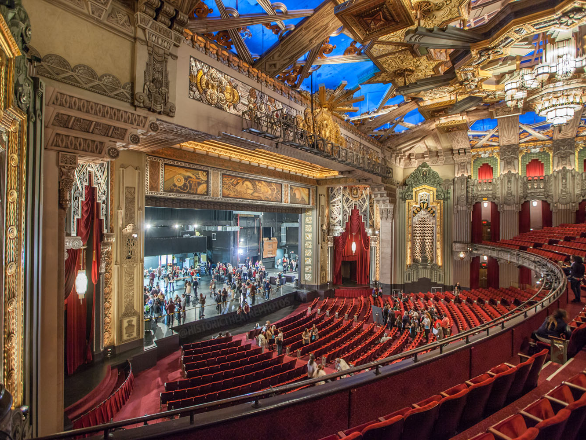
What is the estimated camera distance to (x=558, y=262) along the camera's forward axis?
9888 millimetres

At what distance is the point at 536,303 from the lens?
504cm

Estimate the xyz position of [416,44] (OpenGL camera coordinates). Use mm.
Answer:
(3196, 4508, -7542)

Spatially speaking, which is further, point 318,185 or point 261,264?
point 261,264

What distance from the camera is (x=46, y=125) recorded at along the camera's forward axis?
4.34m

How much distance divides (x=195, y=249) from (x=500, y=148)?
19599 mm

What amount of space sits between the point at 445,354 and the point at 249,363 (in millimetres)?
5854

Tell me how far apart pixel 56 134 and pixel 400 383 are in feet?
18.8

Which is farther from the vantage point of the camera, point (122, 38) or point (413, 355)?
point (122, 38)

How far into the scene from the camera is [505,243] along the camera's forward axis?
15.3 m

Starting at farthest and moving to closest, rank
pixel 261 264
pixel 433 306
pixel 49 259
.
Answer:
pixel 261 264 → pixel 433 306 → pixel 49 259

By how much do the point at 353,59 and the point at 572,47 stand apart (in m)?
6.04

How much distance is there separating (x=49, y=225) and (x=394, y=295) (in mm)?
16743

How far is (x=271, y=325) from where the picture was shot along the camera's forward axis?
1094cm

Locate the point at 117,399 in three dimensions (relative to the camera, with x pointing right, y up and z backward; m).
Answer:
(-3.74, -3.83, -6.35)

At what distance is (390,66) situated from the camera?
8753 mm

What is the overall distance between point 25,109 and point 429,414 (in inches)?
213

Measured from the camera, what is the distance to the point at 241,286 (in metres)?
15.1

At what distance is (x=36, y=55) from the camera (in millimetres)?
4031

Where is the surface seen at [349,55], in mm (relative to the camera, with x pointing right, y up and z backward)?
(1591, 4631, -8273)

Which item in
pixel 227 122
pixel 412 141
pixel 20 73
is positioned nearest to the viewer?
pixel 20 73

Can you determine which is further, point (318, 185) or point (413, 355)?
point (318, 185)

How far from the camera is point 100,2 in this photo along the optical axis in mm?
4635
